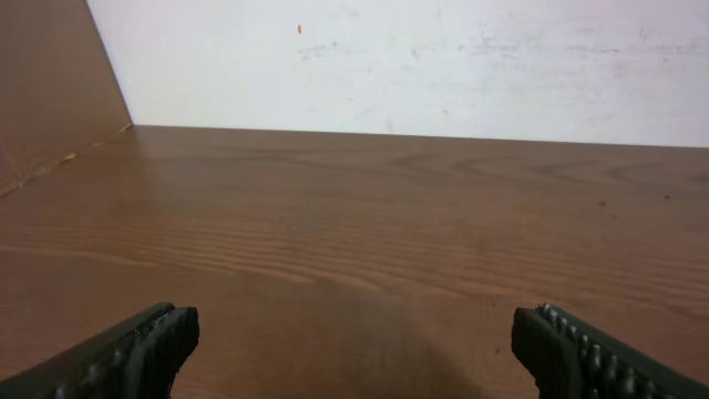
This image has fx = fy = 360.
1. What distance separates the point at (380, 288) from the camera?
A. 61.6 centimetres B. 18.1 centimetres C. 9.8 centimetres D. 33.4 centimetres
D
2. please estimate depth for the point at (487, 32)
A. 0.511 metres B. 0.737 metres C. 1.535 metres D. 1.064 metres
A
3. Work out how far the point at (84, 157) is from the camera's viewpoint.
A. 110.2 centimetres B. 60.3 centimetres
B
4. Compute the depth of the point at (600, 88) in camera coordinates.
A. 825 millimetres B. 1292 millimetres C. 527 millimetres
C
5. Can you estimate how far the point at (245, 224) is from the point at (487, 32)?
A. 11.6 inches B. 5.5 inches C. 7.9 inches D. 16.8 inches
D
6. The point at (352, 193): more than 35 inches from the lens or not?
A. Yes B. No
B
